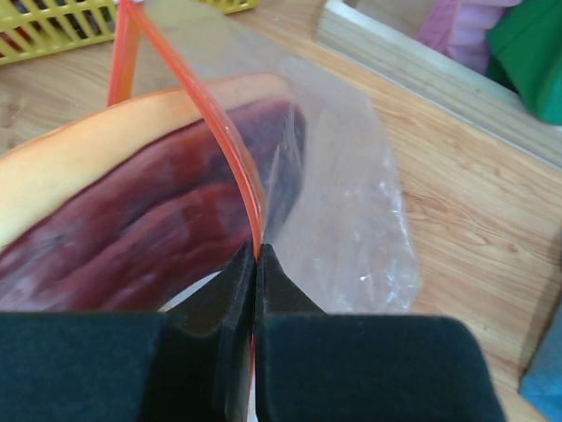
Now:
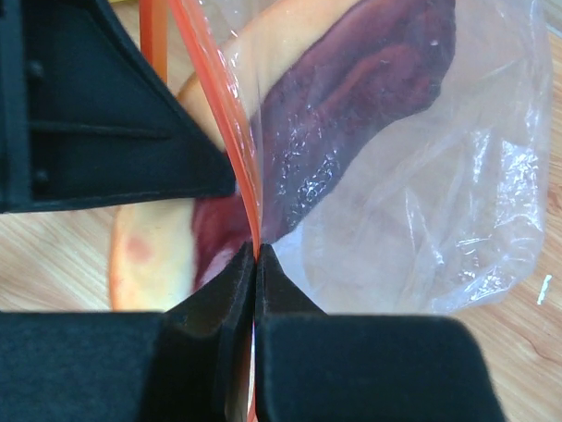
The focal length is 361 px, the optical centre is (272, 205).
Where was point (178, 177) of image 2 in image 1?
moved
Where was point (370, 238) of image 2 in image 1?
hidden
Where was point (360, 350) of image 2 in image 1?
on the gripper
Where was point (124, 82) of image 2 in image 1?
out of view
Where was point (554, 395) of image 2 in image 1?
hidden
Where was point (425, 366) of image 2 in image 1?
on the gripper
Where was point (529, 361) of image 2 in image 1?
hidden
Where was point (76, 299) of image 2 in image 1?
out of view
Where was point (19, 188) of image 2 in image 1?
moved
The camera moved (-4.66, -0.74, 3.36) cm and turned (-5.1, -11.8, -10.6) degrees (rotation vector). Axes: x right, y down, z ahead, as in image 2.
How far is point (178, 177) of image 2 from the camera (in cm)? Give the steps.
Same point in image 1: it moved, so can't triangulate
Depth: about 13.4 cm
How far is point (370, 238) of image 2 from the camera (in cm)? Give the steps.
Same point in image 1: hidden, so can't triangulate
Depth: about 30.6 cm
